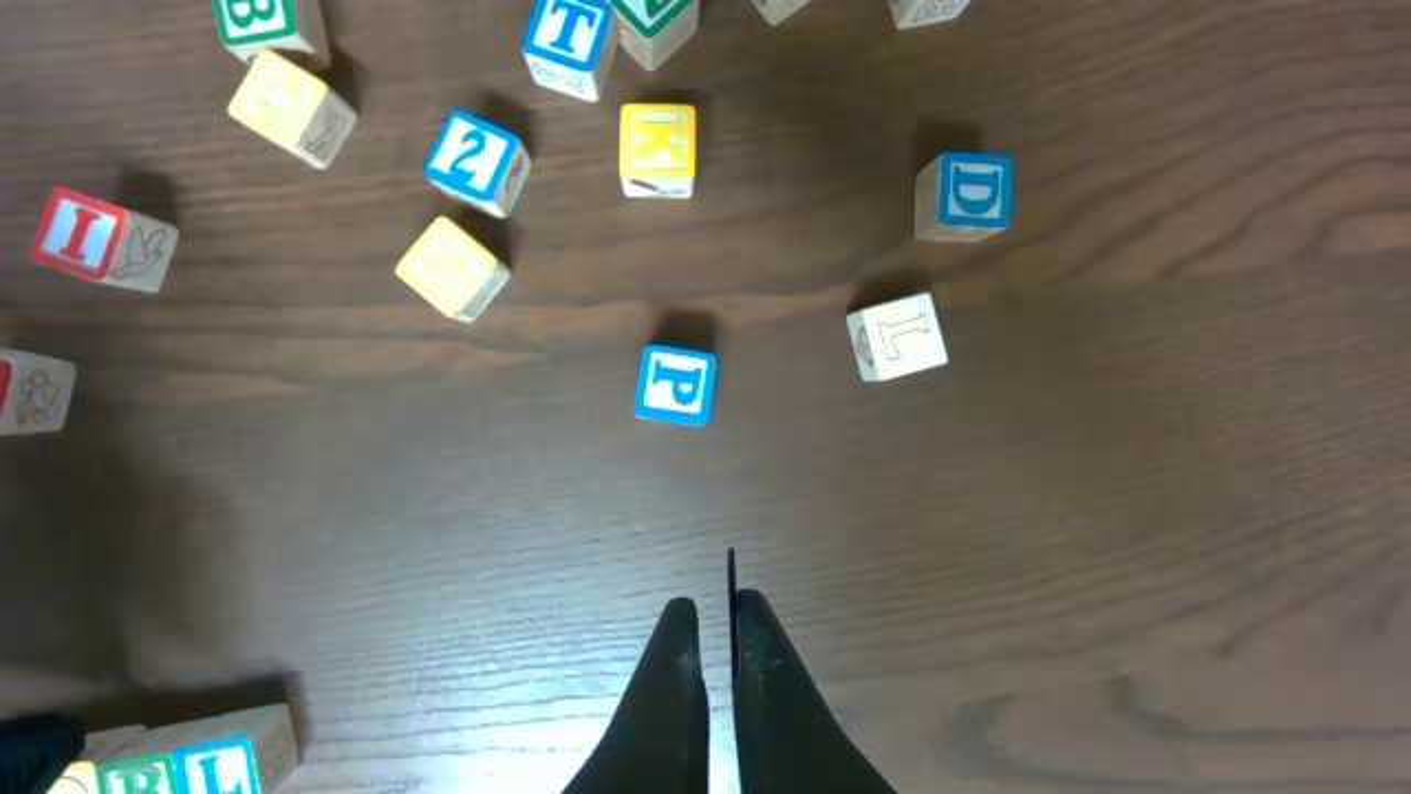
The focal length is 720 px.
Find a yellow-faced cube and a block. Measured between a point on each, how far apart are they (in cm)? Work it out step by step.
Yellow-faced cube: at (653, 164), depth ≈ 28.9 cm
Block: at (287, 102), depth ≈ 28.1 cm
Difference across the image ≈ 14.7 cm
Depth difference = 28.9 − 28.1 = 0.8 cm
Total distance = √(difference across the image² + depth difference²) = √(14.7² + 0.8²) = 14.7 cm
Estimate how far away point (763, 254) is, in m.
0.323
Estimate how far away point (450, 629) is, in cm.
31.6
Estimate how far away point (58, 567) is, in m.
0.307
